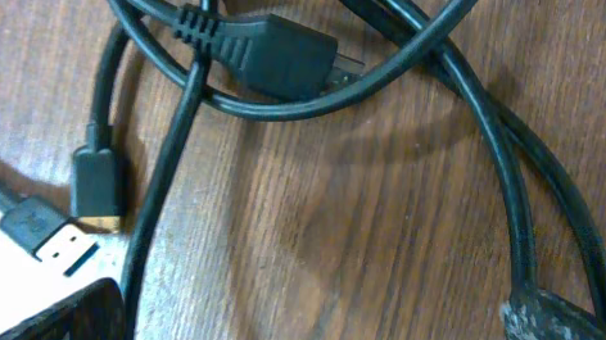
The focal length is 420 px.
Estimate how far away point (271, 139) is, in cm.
12.9
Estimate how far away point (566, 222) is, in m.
0.116
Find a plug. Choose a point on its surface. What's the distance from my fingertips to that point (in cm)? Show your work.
Where the fingertips would meet: pixel (315, 300), depth ≈ 9.5 cm
Plug: pixel (277, 54), depth ≈ 11.0 cm
Forward = object depth - fingertip depth = 11.0 - 9.5 = 1.5 cm
Right of the fingertips ≈ -1.0 cm
Down from the fingertips ≈ -5.9 cm
Distance = √(forward² + right² + down²) = √(1.5² + (-1.0)² + (-5.9)²) = 6.2 cm
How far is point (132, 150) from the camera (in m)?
0.135
